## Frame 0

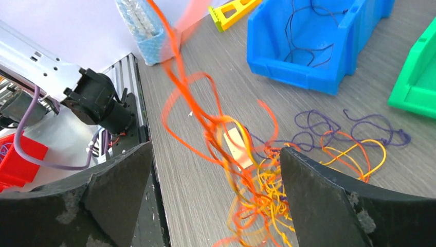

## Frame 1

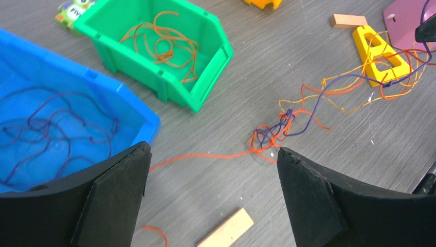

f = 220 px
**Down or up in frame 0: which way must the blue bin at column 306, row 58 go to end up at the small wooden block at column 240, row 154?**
Down

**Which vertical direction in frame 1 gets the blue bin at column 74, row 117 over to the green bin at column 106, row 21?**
Up

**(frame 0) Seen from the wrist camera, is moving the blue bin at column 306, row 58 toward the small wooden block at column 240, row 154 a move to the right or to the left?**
Left

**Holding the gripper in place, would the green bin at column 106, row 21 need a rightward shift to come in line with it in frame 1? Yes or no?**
Yes

